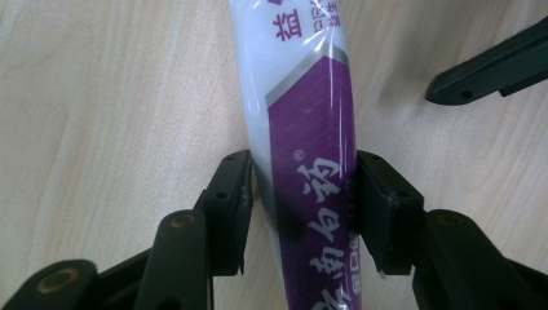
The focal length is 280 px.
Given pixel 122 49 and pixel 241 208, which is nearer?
pixel 241 208

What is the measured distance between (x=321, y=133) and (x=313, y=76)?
0.015 m

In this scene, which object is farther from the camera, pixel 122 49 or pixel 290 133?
pixel 122 49

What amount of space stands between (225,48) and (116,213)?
76 millimetres

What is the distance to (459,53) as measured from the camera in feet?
0.366

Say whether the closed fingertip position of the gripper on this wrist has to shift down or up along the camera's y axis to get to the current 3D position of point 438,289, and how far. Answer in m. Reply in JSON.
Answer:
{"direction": "down", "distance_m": 0.022}

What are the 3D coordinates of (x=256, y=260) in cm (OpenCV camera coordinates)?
(-0.7, 4.3, 11.3)

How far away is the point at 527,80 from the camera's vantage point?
84 mm

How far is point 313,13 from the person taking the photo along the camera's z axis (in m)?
0.072

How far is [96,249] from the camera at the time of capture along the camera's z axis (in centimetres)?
10.9

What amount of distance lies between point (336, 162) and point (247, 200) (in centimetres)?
2.8

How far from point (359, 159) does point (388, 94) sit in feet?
0.135

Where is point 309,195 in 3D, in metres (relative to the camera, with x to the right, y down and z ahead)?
(0.010, 0.011, 0.075)

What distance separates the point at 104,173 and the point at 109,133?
0.016 meters

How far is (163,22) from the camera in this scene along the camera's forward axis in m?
0.103

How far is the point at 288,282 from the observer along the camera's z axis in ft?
0.261

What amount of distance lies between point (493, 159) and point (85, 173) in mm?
164

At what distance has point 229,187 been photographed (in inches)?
2.85

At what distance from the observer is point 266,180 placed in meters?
0.082

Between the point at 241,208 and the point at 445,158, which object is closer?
the point at 241,208

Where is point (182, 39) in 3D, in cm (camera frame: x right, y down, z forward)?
(-3.4, -4.3, 10.4)

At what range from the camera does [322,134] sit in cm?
7.4

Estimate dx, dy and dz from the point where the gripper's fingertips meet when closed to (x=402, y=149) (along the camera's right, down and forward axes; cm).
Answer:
(4.2, -0.9, 0.1)

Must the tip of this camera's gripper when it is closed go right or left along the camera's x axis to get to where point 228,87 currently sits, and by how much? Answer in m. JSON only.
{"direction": "left", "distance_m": 0.028}

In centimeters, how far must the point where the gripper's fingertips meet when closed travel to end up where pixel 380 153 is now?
3.4
